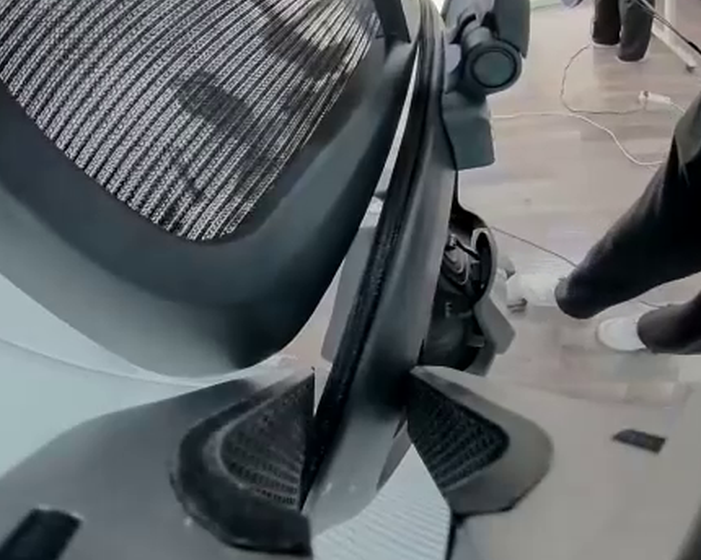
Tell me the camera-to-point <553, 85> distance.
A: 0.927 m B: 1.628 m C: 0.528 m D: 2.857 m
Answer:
A
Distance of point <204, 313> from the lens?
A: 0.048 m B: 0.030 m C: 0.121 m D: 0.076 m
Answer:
D
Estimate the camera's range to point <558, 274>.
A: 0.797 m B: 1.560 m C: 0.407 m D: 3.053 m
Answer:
A
